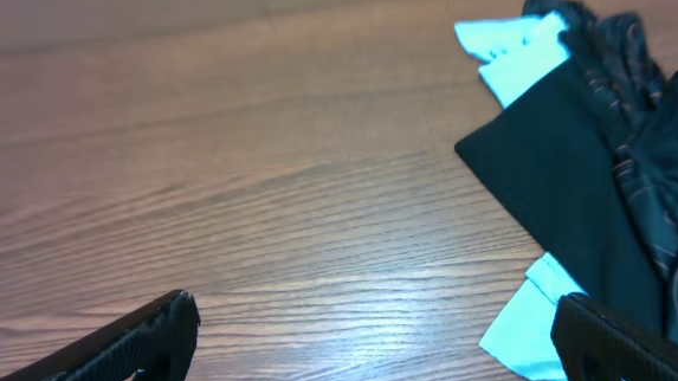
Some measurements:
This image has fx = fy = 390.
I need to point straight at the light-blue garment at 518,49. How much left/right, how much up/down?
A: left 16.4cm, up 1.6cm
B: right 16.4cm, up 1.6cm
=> B
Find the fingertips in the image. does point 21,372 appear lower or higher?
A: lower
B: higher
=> A
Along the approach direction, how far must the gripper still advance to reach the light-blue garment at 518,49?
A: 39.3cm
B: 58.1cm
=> A
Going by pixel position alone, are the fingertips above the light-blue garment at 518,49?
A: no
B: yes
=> A
